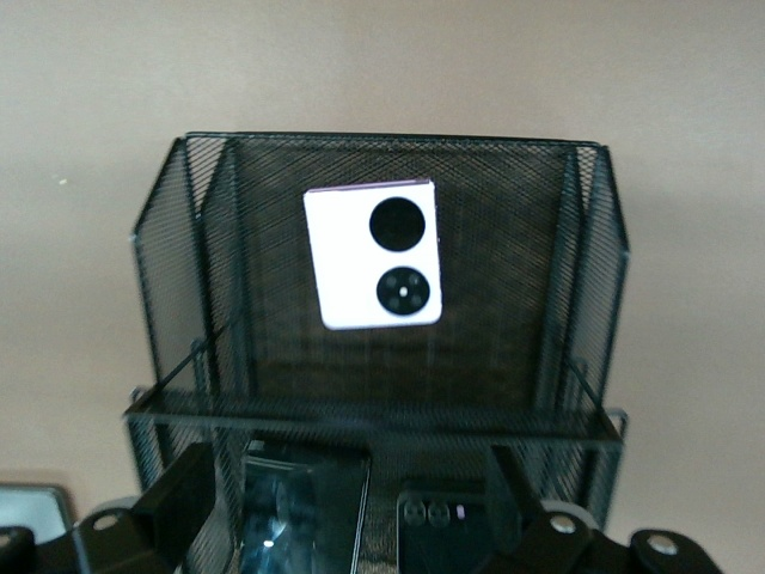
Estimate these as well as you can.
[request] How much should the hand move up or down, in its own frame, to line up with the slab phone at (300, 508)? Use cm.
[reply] down by 7.6 cm
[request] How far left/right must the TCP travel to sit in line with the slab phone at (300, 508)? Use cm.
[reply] left by 3.7 cm
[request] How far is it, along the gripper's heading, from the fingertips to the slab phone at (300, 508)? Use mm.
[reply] 90 mm
